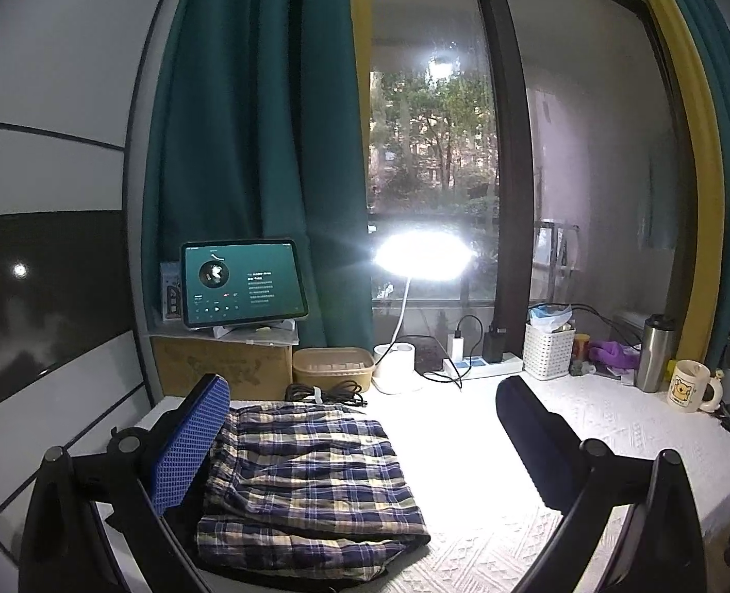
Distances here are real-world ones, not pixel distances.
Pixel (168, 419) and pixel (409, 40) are 93.0 centimetres apart.
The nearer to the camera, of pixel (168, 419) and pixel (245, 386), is pixel (168, 419).
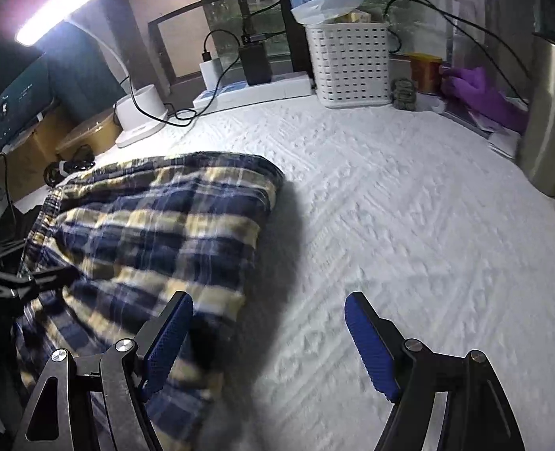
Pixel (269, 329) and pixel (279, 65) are 38.8 centimetres apart.
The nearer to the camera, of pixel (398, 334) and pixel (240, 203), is pixel (398, 334).
